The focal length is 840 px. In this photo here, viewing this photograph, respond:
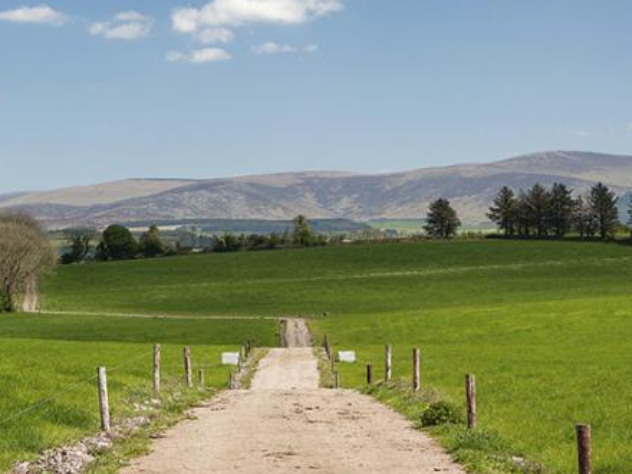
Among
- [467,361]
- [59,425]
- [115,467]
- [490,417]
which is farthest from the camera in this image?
[467,361]

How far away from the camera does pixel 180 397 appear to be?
1404 inches

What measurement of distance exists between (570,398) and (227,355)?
24738 mm

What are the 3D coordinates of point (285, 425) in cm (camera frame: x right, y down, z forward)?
(-101, 615, 2722)

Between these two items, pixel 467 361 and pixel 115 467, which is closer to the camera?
pixel 115 467

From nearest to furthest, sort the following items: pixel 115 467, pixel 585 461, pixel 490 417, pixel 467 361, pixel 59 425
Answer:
pixel 585 461 < pixel 115 467 < pixel 59 425 < pixel 490 417 < pixel 467 361

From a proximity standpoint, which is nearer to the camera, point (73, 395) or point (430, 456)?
point (430, 456)

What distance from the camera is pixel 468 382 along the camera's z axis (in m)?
25.4

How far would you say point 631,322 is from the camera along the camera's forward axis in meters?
78.7

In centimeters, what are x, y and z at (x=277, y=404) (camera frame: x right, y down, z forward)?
(-155, 680, 3402)

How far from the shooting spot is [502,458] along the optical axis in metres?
20.9

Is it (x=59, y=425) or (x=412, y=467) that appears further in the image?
(x=59, y=425)

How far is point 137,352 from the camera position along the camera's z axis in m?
58.6

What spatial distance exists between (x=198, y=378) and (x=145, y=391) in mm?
14563

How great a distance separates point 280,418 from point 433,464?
9268mm

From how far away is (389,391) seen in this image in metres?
39.0

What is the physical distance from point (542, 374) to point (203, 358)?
27668mm

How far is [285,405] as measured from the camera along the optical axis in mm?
33405

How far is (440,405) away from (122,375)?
17582 millimetres

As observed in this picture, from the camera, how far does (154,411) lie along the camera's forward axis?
97.9ft

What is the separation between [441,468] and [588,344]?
164 feet

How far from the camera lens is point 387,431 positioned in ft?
86.1

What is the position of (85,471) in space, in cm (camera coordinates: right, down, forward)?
(-547, 557, 1962)
